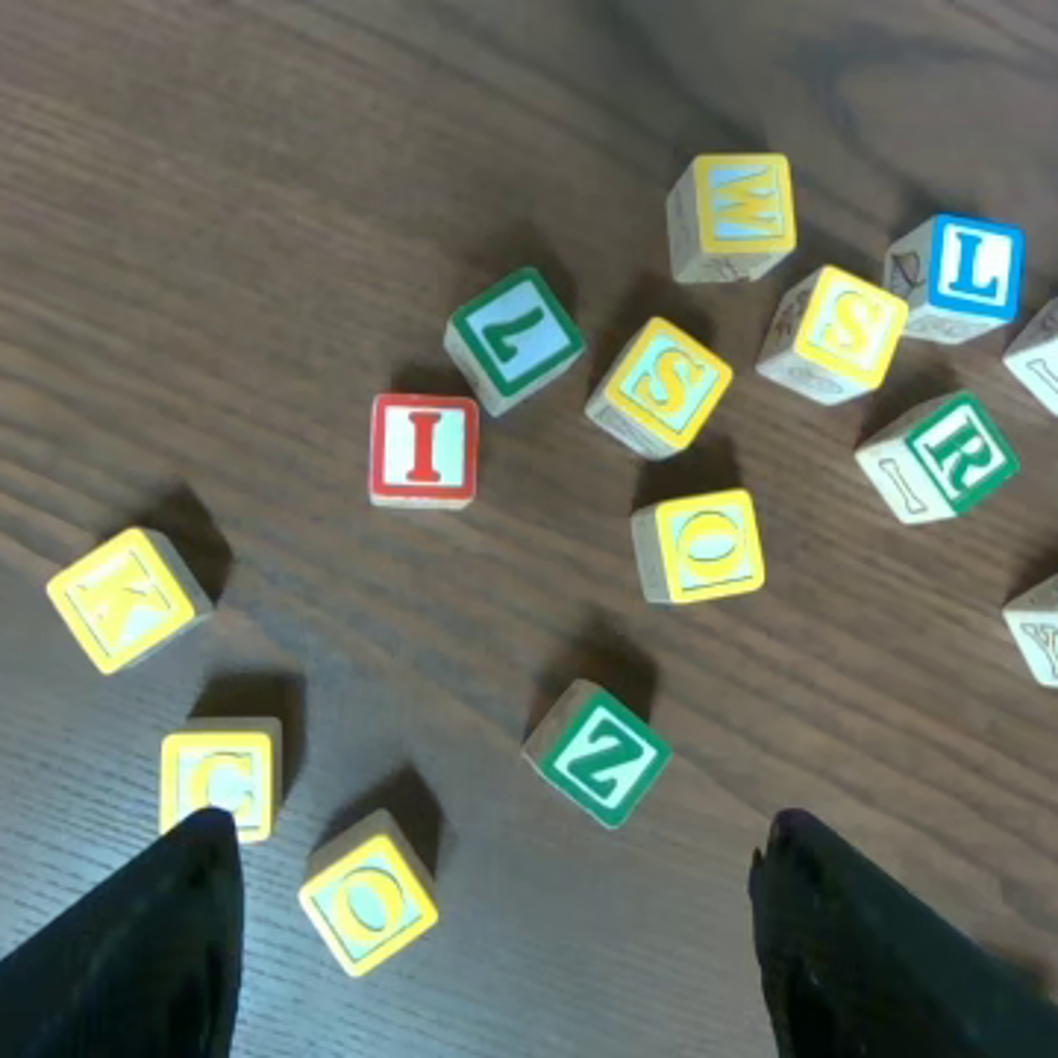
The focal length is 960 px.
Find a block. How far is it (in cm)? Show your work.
Position in the image: (371, 909)
Endpoints: (318, 927), (418, 860)
Apparent size = sqrt((418 - 318)**2 + (927 - 860)**2) = 120 px
Actual size ~ 3.3 cm
Depth = focal length * actual size / apparent size = 960 * 3.3 / 120 = 26.4 cm
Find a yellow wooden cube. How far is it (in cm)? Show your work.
Position in the image: (127, 598)
Endpoints: (73, 634), (181, 562)
Apparent size = sqrt((181 - 73)**2 + (634 - 562)**2) = 130 px
Actual size ~ 3.4 cm
Depth = focal length * actual size / apparent size = 960 * 3.4 / 130 = 25.1 cm
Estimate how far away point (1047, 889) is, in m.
0.317
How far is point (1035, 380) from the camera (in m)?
0.320
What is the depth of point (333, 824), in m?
0.293
